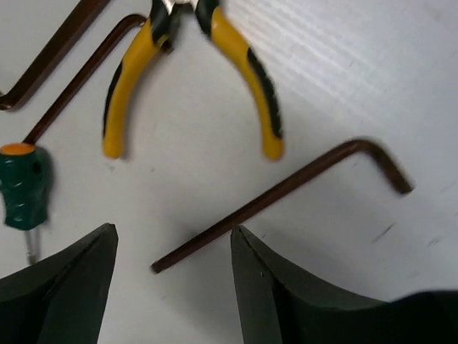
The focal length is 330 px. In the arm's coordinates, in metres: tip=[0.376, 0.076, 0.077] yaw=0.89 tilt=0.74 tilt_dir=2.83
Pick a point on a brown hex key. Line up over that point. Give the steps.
Brown hex key: pixel (396, 179)
Spot straight below the gripper: (209, 201)
Gap right in the picture ~ 0.100 m
Gap up in the picture ~ 0.021 m
Picture right, in the arm's axes = (cos(yaw), sin(yaw)) = (cos(0.89), sin(0.89)) = (0.629, 0.777)
Picture up, in the arm's axes = (-sin(yaw), cos(yaw)) = (-0.777, 0.629)
Move = gap right * picture right + gap up * picture up = 0.100 * (0.629, 0.777) + 0.021 * (-0.777, 0.629) = (0.047, 0.091) m
Goal = tip + move = (0.376, 0.076) + (0.047, 0.091) = (0.423, 0.167) m
Length of the move = sqrt(0.047**2 + 0.091**2) = 0.102 m
Lined up before moving (within 0.02 m)? 0.102 >= 0.02, so no
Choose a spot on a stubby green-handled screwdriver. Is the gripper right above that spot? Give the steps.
Stubby green-handled screwdriver: pixel (21, 169)
Spot straight below the gripper: (209, 201)
Gap right in the picture ~ -0.122 m
Gap up in the picture ~ 0.017 m
Picture right, in the arm's axes = (cos(yaw), sin(yaw)) = (cos(0.89), sin(0.89)) = (0.629, 0.777)
Picture up, in the arm's axes = (-sin(yaw), cos(yaw)) = (-0.777, 0.629)
Move = gap right * picture right + gap up * picture up = -0.122 * (0.629, 0.777) + 0.017 * (-0.777, 0.629) = (-0.090, -0.084) m
Goal = tip + move = (0.376, 0.076) + (-0.090, -0.084) = (0.286, -0.008) m
Length of the move = sqrt((-0.090)**2 + (-0.084)**2) = 0.123 m
Lined up (within 0.02 m)? 0.123 >= 0.02, so no
